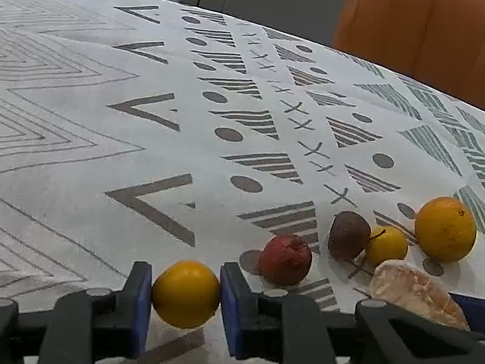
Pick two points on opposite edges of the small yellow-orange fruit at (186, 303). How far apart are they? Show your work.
True size ≈ 2.2 cm
Edges: (186, 260), (186, 329)
Size in pixels = 329 - 260 = 69 px
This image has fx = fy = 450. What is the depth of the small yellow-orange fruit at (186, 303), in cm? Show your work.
Depth = focal length * true size / size in pixels = 450 * 2.2 / 69 = 14.3 cm
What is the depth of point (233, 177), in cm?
24.4
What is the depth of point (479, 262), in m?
0.259
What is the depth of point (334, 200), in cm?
25.3
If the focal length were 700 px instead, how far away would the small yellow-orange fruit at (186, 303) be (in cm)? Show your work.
Depth = focal length * true size / size in pixels = 700 * 2.2 / 69 = 22.3 cm
